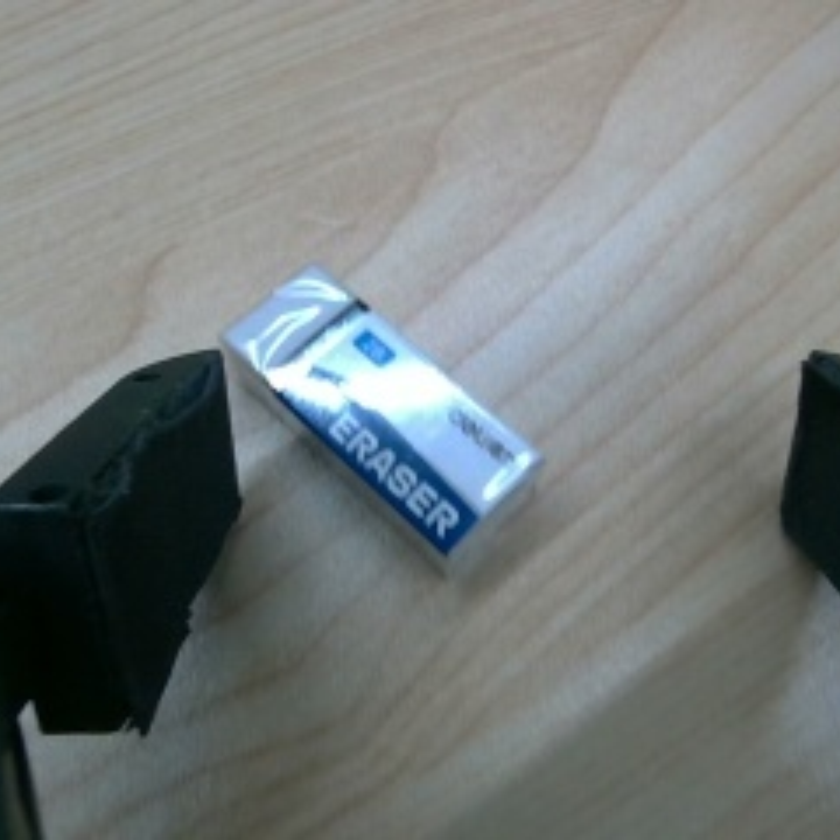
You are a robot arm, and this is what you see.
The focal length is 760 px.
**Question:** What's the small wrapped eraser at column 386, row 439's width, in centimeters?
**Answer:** 1.7

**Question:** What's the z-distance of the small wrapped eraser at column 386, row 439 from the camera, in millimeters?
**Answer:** 93

